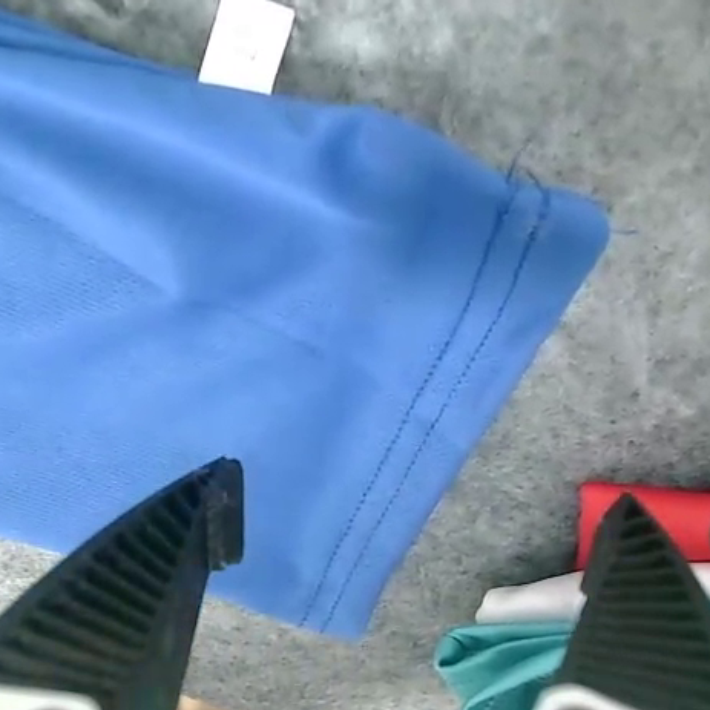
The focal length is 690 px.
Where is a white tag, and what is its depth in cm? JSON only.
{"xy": [244, 43], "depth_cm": 14.0}
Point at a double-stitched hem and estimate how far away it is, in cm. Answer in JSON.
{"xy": [443, 384], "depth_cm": 17.9}
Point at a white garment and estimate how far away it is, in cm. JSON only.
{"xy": [535, 600], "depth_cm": 19.6}
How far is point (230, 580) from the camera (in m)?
0.212
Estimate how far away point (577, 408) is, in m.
0.181
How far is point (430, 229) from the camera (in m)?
0.153
